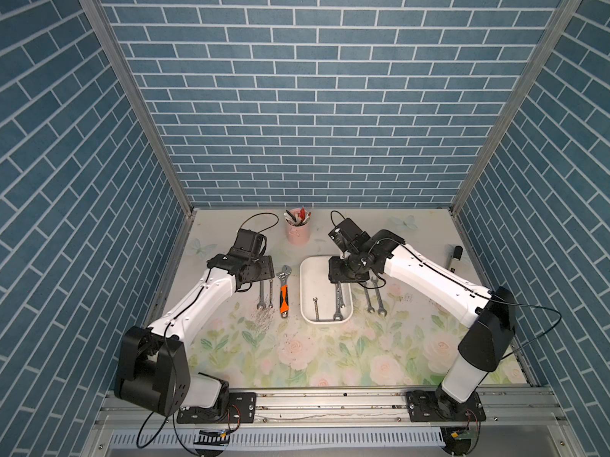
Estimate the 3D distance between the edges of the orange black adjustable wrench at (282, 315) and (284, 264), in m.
0.186
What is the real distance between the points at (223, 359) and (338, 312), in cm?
38.3
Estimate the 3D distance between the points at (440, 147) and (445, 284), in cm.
71.6
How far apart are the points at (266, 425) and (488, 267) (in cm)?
92.8
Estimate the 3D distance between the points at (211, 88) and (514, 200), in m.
1.037
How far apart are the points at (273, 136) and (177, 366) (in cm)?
80.0
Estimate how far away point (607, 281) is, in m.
0.634
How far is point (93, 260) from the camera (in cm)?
72.0
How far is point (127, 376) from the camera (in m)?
0.425
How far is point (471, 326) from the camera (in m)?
0.447
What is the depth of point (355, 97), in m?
0.893
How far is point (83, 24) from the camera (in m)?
0.697
